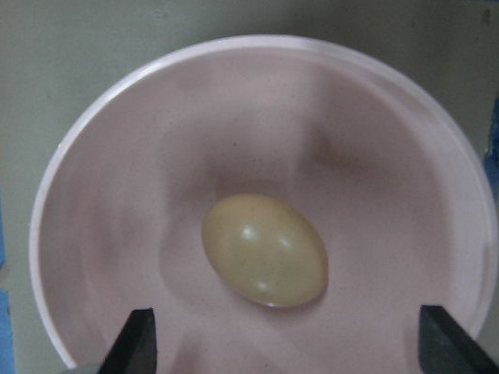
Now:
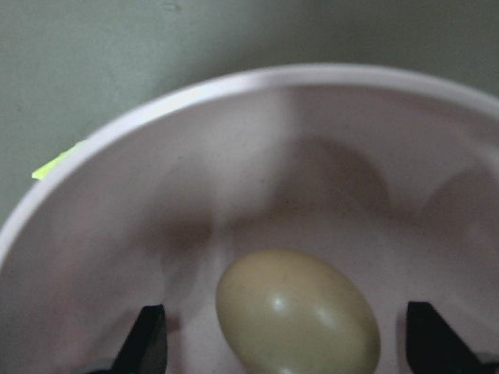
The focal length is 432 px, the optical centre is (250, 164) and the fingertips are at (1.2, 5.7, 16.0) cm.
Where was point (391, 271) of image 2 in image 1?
[337, 212]
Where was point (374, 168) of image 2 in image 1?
[317, 129]
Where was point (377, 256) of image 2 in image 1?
[326, 201]
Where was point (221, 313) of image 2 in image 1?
[205, 241]
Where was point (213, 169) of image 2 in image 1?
[198, 135]
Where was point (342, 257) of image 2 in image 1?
[300, 203]
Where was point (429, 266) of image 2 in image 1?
[364, 205]
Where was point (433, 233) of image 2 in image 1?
[365, 179]
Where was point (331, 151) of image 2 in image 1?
[285, 116]
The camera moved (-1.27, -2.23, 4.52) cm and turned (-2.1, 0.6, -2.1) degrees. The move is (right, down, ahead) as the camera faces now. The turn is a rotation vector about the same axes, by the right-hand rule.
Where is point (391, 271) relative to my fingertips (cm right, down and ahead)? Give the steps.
In image 1: (337, 212)
Lens distortion: small
Corrected for the turn = (337, 212) rotated by (2.1, -0.6, 2.1) degrees = (330, 199)
Parallax in y = 199 - 271 = -72 px
Pixels from centre = 199 - 164 = 35 px
Depth = (focal length × move down - pixels from centre × move ahead) / parallax = (432 × (-2.23) - 35 × 4.52) / (-72) = (-963.36 - 158.2) / (-72) = -1121.56 / (-72) = 15.6 cm
Right of the camera = (x - centre x) × depth / focal length = (391 - 250) × 15.6 / 432 = 5.1 cm
Down from the camera = (y - centre y) × depth / focal length = (271 - 164) × 15.6 / 432 = 3.9 cm
Offset = (right, down, depth) - fingertips = (5.1, 3.9, 15.6) - (1.2, 5.7, 16.0) = (3.9, -1.8, -0.4) cm
Between the fingers? no
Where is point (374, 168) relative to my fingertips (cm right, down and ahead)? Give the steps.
In image 1: (317, 129)
Lens distortion: small
Corrected for the turn = (317, 129) rotated by (2.1, -0.6, 2.1) degrees = (314, 115)
Parallax in x = 314 - 374 = -60 px
Pixels from centre = 314 - 250 = 64 px
Depth = (focal length × move right - pixels from centre × move ahead) / parallax = (432 × (-1.27) - 64 × 4.52) / (-60) = (-548.64 - 289.28) / (-60) = -837.92 / (-60) = 14.0 cm
Right of the camera = (x - centre x) × depth / focal length = (374 - 250) × 14.0 / 432 = 4.0 cm
Down from the camera = (y - centre y) × depth / focal length = (168 - 164) × 14.0 / 432 = 0.1 cm
Offset = (right, down, depth) - fingertips = (4.0, 0.1, 14.0) - (1.2, 5.7, 16.0) = (2.8, -5.6, -2.0) cm
Between the fingers? no
